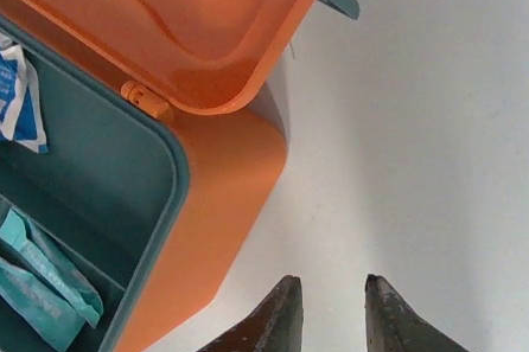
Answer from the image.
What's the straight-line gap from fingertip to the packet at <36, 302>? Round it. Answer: Approximately 21 cm
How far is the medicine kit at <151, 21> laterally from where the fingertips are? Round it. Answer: Left by 8 cm
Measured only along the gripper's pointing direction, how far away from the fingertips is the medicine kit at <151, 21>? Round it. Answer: Approximately 13 cm
